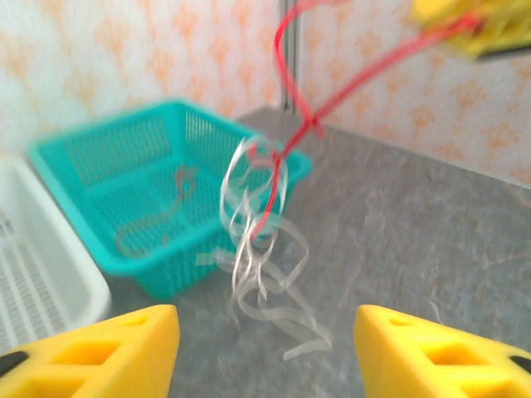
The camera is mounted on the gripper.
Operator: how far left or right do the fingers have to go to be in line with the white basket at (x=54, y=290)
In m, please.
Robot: 0.249 left
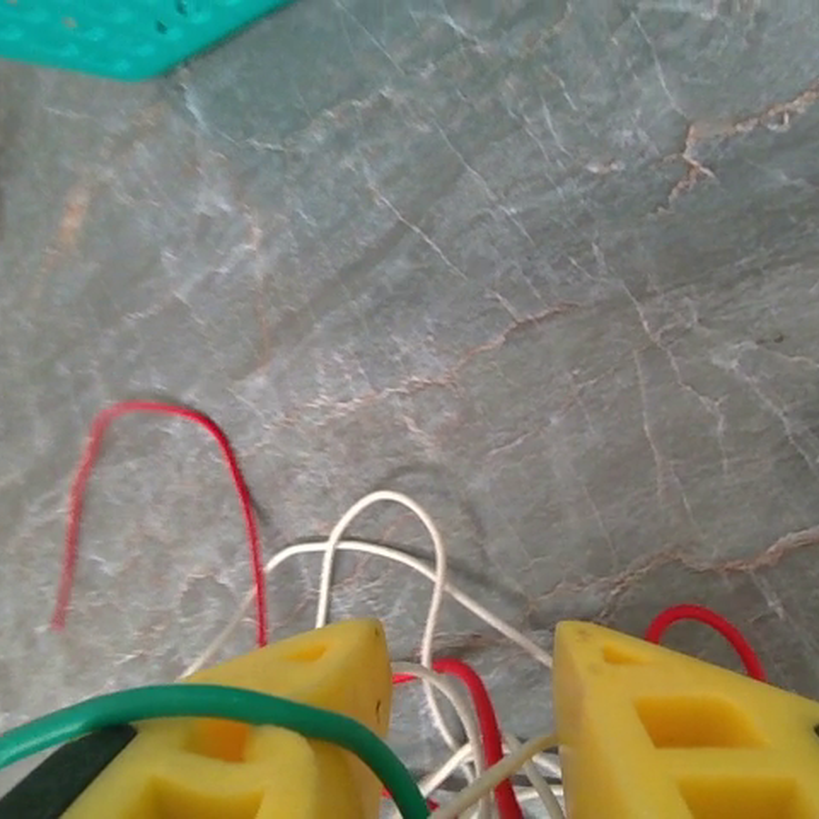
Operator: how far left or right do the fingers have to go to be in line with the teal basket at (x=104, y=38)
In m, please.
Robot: 0.090 left
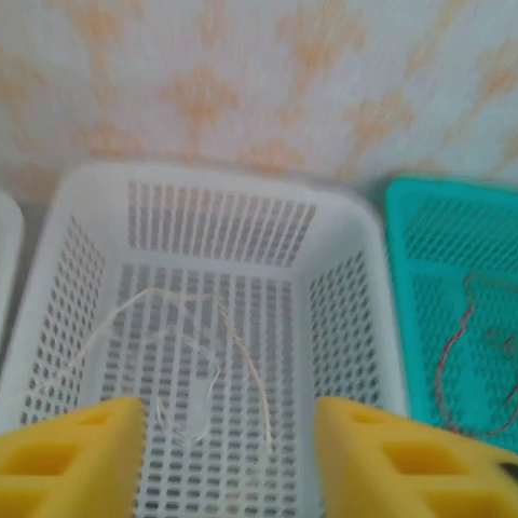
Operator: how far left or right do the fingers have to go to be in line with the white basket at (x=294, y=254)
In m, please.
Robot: 0.064 right
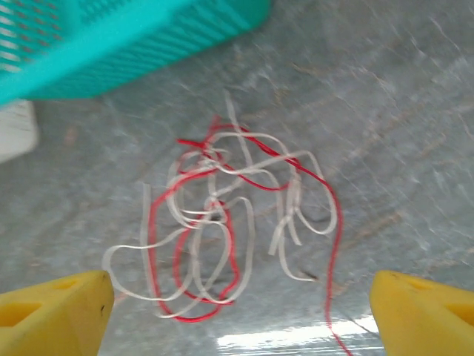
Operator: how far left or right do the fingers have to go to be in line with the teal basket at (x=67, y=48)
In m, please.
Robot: 0.090 left
